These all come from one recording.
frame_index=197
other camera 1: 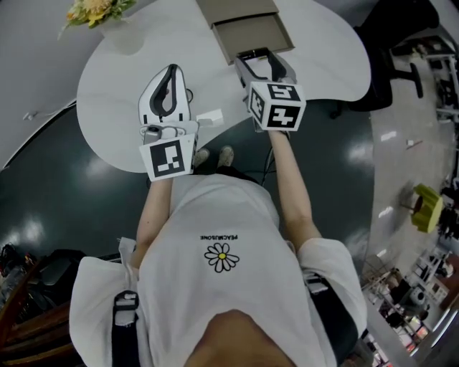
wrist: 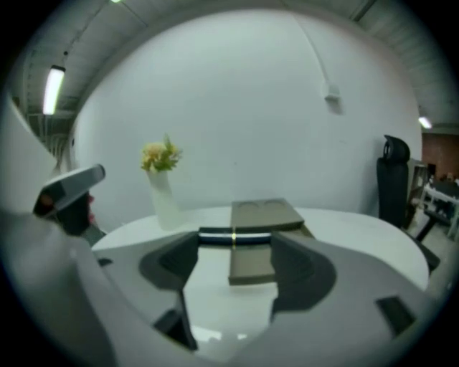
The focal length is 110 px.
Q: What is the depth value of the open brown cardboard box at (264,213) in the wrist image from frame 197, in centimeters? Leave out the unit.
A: 36.8
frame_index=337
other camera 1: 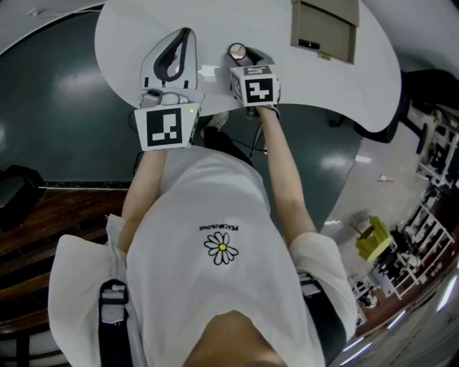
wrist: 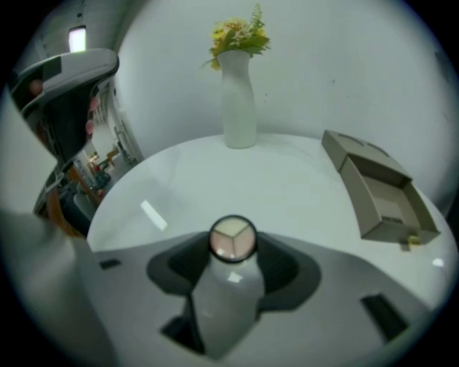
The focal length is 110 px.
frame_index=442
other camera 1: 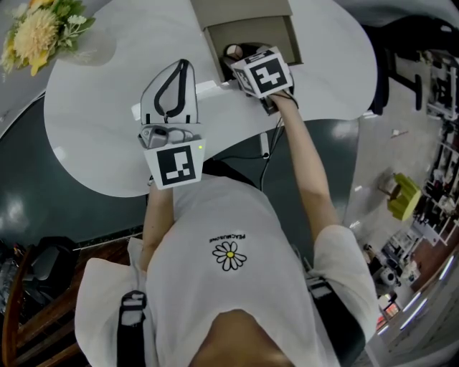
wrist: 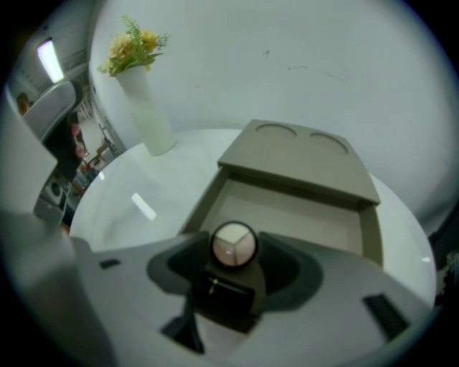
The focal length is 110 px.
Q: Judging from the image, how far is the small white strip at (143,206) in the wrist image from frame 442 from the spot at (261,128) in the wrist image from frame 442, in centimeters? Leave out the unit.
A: 28.0
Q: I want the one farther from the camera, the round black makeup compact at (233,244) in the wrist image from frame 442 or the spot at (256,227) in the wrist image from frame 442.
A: spot at (256,227) in the wrist image from frame 442
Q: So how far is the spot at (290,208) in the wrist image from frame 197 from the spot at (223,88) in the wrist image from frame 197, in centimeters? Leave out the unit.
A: 62.1
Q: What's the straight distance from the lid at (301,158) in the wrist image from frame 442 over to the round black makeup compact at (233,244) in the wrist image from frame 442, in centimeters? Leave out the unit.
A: 14.0
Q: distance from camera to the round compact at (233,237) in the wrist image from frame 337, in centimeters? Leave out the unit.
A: 9.6
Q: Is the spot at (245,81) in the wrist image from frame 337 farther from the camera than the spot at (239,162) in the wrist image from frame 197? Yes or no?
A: no
